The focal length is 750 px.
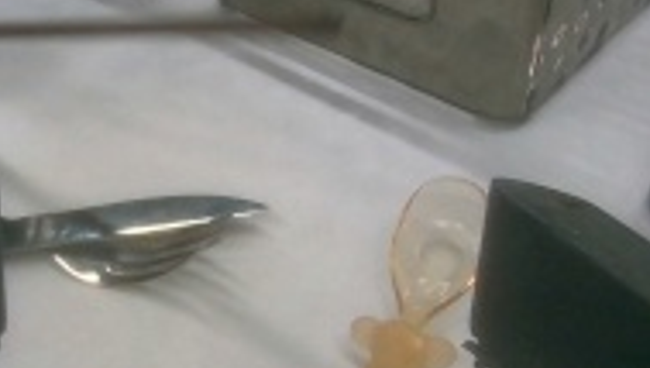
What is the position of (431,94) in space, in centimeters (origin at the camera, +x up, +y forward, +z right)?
(3.3, 28.7, 3.7)

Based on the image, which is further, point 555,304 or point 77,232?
point 77,232

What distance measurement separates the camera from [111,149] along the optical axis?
0.898 feet

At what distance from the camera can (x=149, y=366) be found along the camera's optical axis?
0.688ft

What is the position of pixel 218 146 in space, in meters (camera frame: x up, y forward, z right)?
(0.014, 0.275, -0.040)

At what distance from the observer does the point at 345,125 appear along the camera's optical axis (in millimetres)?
280

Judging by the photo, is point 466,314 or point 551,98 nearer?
point 466,314

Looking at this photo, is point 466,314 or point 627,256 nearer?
point 627,256

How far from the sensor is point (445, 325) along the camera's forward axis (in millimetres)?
220

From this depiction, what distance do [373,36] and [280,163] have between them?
0.06m

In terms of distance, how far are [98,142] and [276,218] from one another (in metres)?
0.08

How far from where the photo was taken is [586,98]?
0.29 metres

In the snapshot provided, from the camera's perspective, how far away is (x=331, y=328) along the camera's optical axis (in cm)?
21.9

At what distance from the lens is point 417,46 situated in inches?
10.89

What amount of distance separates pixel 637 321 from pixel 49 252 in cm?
19.6

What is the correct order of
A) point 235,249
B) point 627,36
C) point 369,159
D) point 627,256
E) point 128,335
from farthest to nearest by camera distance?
1. point 627,36
2. point 369,159
3. point 235,249
4. point 128,335
5. point 627,256

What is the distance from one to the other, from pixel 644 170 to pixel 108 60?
0.21 meters

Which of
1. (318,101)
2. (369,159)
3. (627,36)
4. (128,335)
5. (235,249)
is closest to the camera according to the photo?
(128,335)

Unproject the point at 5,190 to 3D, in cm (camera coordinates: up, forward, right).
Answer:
(-0.3, 26.0, -11.8)

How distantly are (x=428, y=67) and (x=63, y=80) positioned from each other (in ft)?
0.49

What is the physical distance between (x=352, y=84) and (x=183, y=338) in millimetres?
127

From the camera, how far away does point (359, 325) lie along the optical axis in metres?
0.22

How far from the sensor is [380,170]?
263mm
